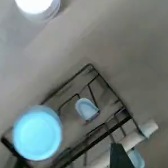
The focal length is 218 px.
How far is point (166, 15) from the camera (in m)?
0.382
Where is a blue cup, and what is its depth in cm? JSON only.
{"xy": [38, 133], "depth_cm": 24.7}
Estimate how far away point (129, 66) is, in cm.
40.1
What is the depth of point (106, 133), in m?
0.424
